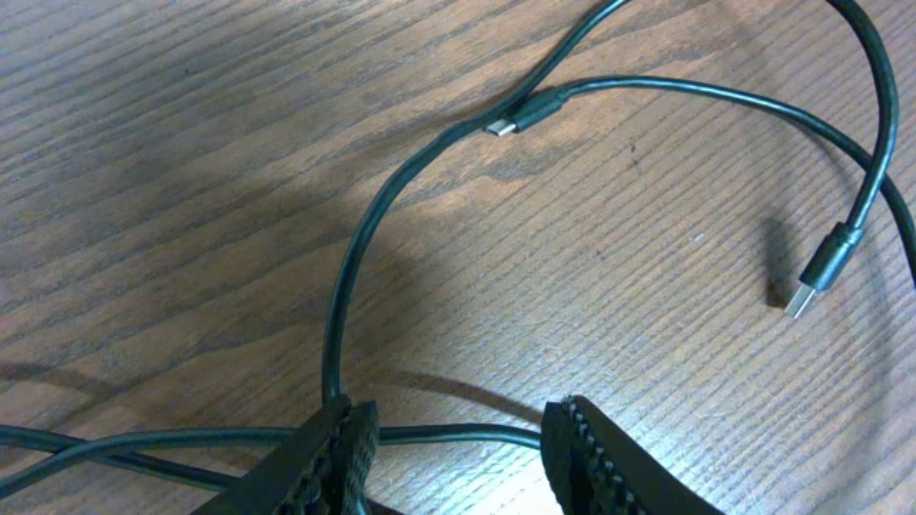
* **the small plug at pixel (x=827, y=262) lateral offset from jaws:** 126 millimetres to the right
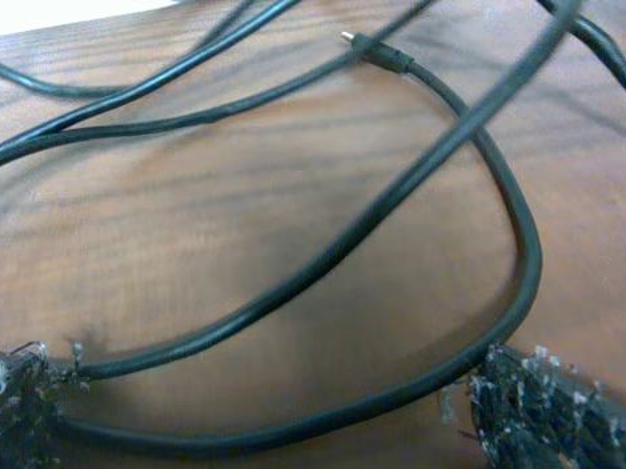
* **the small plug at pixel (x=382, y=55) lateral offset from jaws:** 53 millimetres to the right
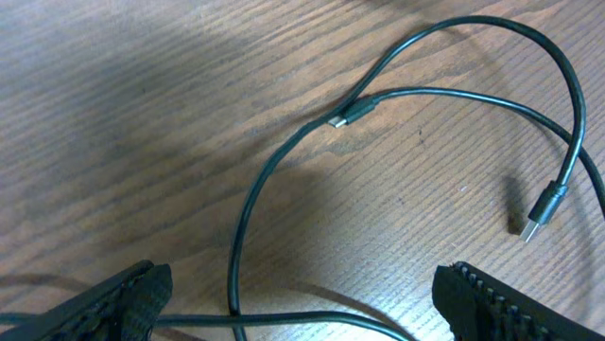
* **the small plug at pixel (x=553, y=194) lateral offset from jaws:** 133 millimetres to the right
